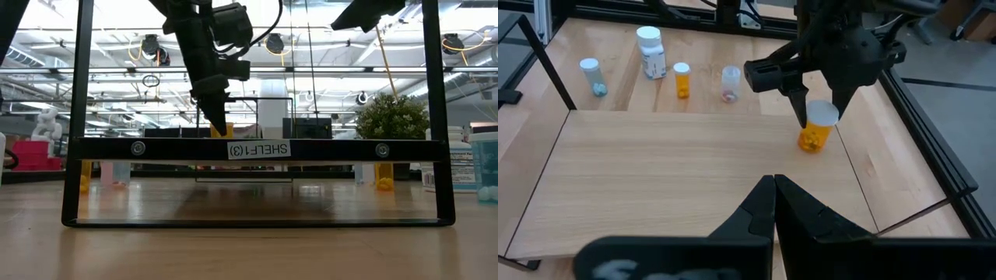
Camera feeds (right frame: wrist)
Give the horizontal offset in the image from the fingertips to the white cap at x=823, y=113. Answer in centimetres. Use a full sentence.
Measured sideways from the fingers, the position of the white cap at x=823, y=113 is 8.8 centimetres right.
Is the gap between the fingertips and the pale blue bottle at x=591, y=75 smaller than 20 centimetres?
no
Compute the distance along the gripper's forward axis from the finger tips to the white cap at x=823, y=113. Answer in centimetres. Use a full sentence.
Along where the gripper points, the separation between its tips and the white cap at x=823, y=113 is 22.9 centimetres.
